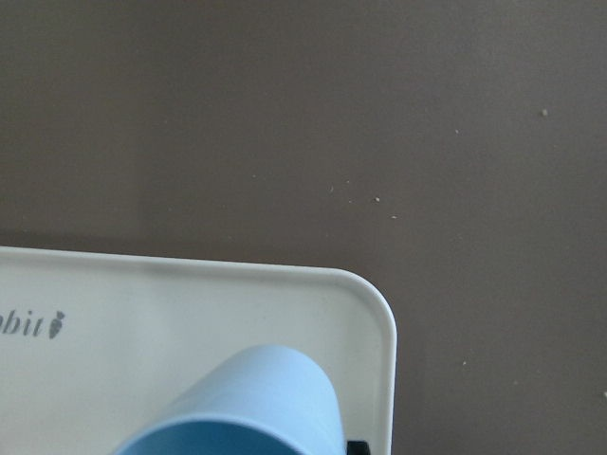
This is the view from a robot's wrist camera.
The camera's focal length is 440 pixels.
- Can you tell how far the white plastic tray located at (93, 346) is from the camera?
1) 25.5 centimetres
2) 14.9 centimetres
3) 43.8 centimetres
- 1
